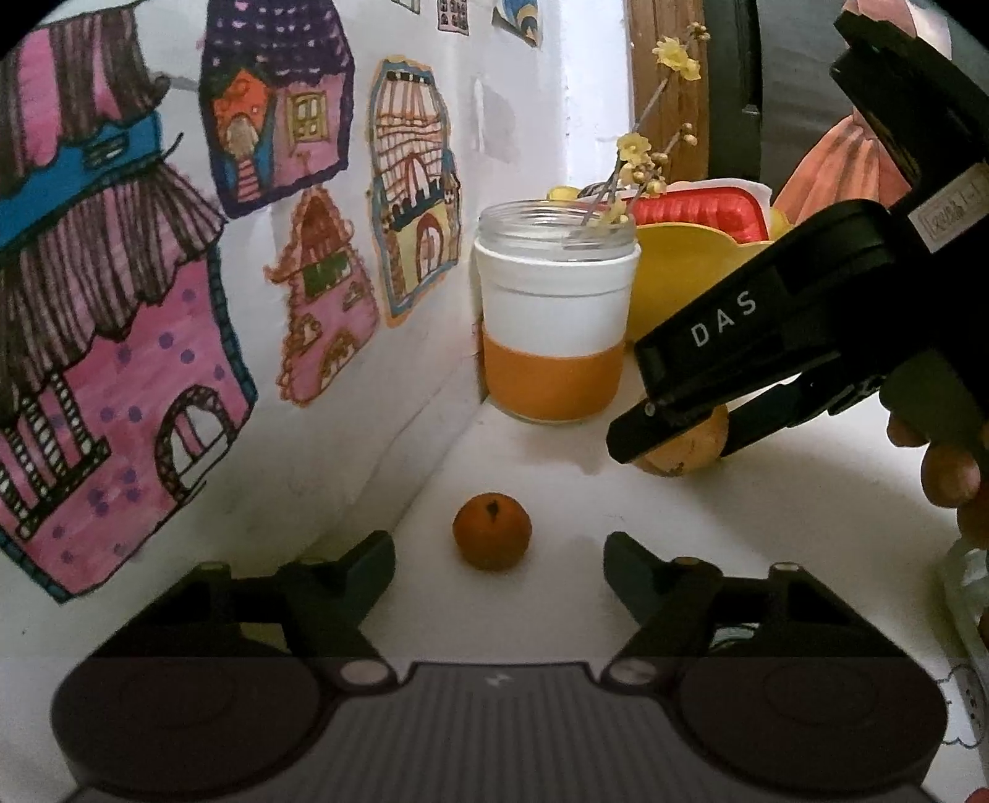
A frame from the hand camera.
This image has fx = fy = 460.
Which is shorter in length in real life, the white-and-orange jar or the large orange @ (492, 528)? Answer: The large orange.
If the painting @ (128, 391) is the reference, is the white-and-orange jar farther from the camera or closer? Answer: Farther.
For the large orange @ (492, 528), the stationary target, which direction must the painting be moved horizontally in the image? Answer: Right.
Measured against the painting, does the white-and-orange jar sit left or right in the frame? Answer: Right.
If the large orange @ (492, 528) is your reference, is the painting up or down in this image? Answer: Up.
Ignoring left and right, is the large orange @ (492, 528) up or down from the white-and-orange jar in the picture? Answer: Down.
